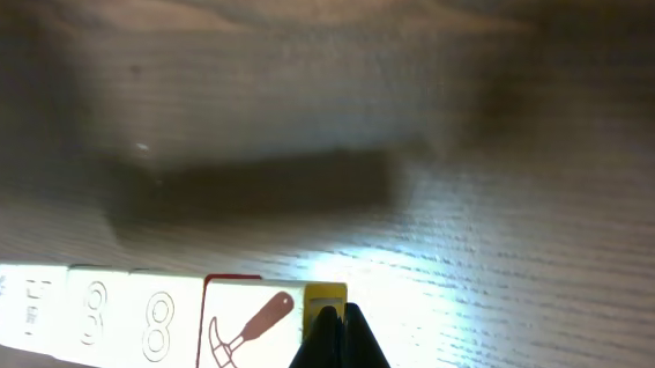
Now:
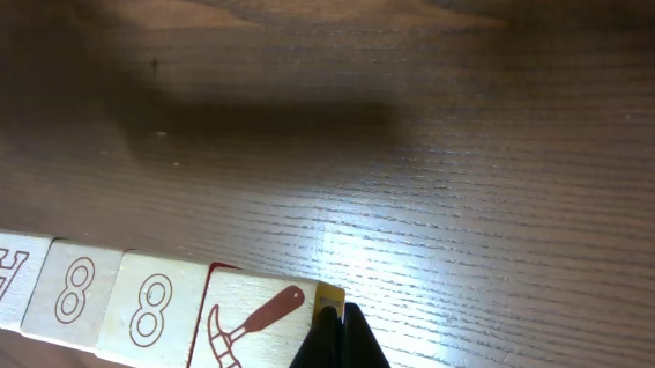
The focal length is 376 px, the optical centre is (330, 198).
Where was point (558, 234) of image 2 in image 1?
[593, 276]
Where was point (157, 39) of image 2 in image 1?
[139, 44]
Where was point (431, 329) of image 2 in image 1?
out of view
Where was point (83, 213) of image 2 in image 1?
[61, 230]
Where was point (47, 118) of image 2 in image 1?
[24, 127]
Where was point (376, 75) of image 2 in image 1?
[380, 87]
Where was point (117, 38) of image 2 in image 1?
[97, 42]
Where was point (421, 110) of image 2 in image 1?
[432, 127]
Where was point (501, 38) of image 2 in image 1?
[529, 45]
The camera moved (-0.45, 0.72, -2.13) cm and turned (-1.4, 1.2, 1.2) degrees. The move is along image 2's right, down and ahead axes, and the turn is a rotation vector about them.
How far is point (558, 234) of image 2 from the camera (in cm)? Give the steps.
Match in image 1: (593, 276)
Lens distortion: small
With the camera's turn undone = (593, 276) rotated by (1.4, -1.2, -1.2) degrees = (582, 260)
Disparity in y = 260 − 234 = 26 px
Pixels from centre = 260 − 198 = 62 px
Depth = (focal length × move down − pixels from centre × move ahead) / disparity = (376 × 0.72 − 62 × (-2.13)) / 26 = (270.72 − (-132.06)) / 26 = 402.78 / 26 = 15.5 cm
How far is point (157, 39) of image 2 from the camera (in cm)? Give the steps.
Match in image 1: (139, 44)
Lens distortion: small
With the camera's turn undone = (139, 44) rotated by (1.4, -1.2, -1.2) degrees = (124, 36)
Disparity in x = 124 − 157 = -33 px
Pixels from centre = 124 − 330 = -206 px
Depth = (focal length × move right − pixels from centre × move ahead) / disparity = (376 × (-0.45) − (-206) × (-2.13)) / (-33) = (-169.2 − 438.78) / (-33) = -607.98 / (-33) = 18.4 cm
